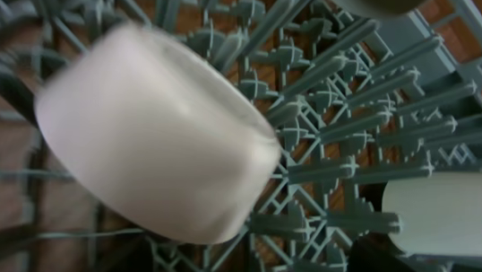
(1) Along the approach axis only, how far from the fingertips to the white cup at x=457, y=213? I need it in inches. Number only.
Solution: 3.9
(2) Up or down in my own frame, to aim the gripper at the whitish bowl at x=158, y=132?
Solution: up
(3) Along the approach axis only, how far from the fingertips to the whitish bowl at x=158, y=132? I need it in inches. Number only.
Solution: 1.4
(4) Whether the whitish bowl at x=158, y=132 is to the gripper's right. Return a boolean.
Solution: False
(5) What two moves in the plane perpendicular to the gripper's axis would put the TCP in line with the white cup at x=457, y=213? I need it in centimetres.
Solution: right by 15.1, then down by 6.1
